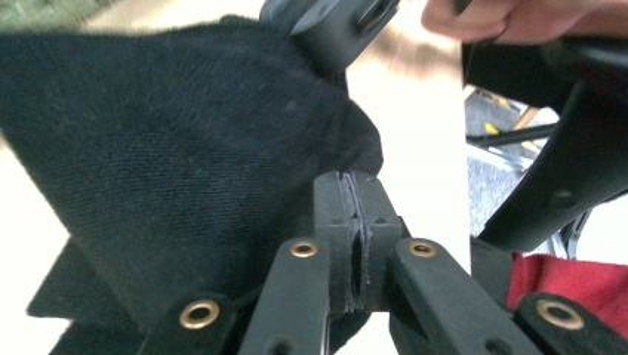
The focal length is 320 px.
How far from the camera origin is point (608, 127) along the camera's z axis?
9.77 inches

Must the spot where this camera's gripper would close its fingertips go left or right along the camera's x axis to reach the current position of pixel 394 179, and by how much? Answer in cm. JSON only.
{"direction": "right", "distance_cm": 2.8}

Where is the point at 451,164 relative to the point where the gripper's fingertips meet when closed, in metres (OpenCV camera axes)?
(0.061, -0.014, 0.053)

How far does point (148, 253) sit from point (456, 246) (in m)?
0.119

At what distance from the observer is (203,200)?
0.341 feet

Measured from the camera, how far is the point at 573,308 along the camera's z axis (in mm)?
56

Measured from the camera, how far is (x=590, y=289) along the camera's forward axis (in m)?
0.199

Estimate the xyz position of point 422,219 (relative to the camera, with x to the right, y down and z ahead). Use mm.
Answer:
(48, 19, 142)

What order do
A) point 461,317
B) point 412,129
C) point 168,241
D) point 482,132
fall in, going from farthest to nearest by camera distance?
point 482,132
point 412,129
point 168,241
point 461,317

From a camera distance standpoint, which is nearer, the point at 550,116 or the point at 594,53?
the point at 594,53

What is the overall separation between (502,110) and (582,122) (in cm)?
134.9

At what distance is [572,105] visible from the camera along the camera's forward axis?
25.9cm

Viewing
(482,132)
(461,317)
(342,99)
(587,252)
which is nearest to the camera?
(461,317)

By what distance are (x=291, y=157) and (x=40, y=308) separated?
0.273 feet

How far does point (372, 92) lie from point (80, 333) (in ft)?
0.536

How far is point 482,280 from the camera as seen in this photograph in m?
0.211

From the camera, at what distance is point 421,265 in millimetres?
65

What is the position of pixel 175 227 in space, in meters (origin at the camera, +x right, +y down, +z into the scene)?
(-0.040, 0.014, 0.091)

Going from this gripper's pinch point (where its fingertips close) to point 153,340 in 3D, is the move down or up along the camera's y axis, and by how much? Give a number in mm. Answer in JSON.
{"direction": "down", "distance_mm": 19}

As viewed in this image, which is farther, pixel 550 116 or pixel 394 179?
pixel 550 116

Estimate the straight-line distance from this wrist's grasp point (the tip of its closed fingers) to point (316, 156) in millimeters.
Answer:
20

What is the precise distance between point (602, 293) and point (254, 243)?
0.226 meters

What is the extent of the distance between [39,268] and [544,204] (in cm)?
37.6

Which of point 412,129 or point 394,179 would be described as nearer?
point 394,179

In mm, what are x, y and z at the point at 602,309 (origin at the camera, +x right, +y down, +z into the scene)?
(168, 77, 187)

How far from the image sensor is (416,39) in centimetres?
23.2

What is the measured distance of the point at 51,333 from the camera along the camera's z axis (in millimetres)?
86
